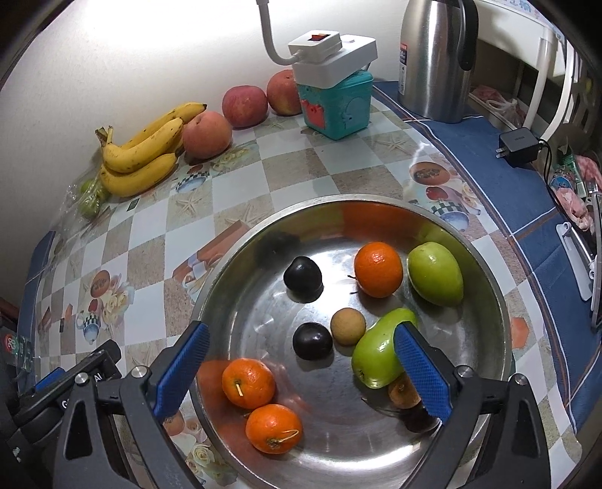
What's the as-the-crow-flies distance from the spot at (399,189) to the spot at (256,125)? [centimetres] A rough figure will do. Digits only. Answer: 25
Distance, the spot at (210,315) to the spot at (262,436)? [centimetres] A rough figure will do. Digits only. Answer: 9
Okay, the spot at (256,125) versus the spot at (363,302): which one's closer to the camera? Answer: spot at (363,302)
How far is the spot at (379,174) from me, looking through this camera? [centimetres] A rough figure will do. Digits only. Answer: 23
